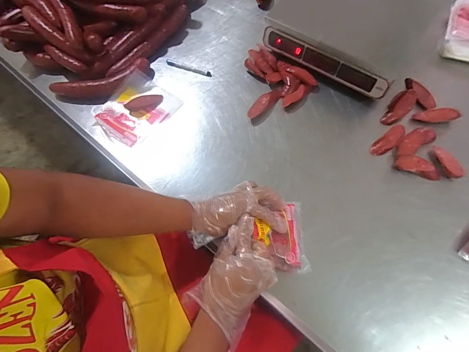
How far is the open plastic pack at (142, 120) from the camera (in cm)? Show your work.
Edge pixels: (107, 137), (163, 88)
Physical size ≈ 19.3 cm
Size in pixels = sqrt((163 - 107)^2 + (137 - 88)^2) = 74 px
Focal length ≈ 280 px
Depth = focal length * physical size / size in pixels = 280 * 19.3 / 74 = 73.0 cm
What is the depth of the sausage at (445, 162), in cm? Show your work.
Edge pixels: (435, 146), (457, 178)
Physical size ≈ 8.9 cm
Size in pixels = sqrt((457 - 435)^2 + (178 - 146)^2) = 39 px
Depth = focal length * physical size / size in pixels = 280 * 8.9 / 39 = 63.9 cm
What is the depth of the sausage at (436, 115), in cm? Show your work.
Edge pixels: (411, 117), (460, 113)
Physical size ≈ 12.3 cm
Size in pixels = sqrt((460 - 411)^2 + (117 - 113)^2) = 49 px
Depth = focal length * physical size / size in pixels = 280 * 12.3 / 49 = 70.3 cm
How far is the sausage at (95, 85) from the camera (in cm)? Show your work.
Edge pixels: (50, 90), (149, 62)
Physical size ≈ 27.6 cm
Size in pixels = sqrt((149 - 50)^2 + (90 - 62)^2) = 103 px
Depth = focal length * physical size / size in pixels = 280 * 27.6 / 103 = 75.0 cm
